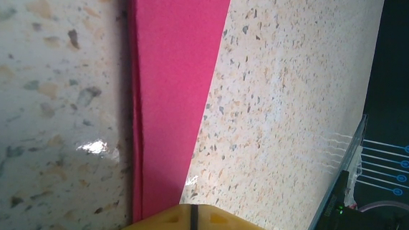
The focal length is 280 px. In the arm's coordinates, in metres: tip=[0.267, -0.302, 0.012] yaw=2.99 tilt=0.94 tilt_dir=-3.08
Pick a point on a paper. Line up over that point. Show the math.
Paper: pixel (177, 54)
Where the gripper would land: (179, 213)
Error right in the picture ≈ -0.003 m
Error up in the picture ≈ 0.054 m
Picture right, in the arm's axes = (cos(yaw), sin(yaw)) = (cos(2.99), sin(2.99)) = (-0.989, 0.151)
Picture up, in the arm's axes = (-sin(yaw), cos(yaw)) = (-0.151, -0.989)
Move = error right · picture right + error up · picture up = -0.003 · (-0.989, 0.151) + 0.054 · (-0.151, -0.989) = (-0.005, -0.054) m
New position = tip + move = (0.267, -0.302) + (-0.005, -0.054) = (0.262, -0.356) m
Length of the move = √((-0.005)² + (-0.054)²) = 0.054 m
Lined up to begin with (within 0.02 m)? 0.054 ≥ 0.02, so no
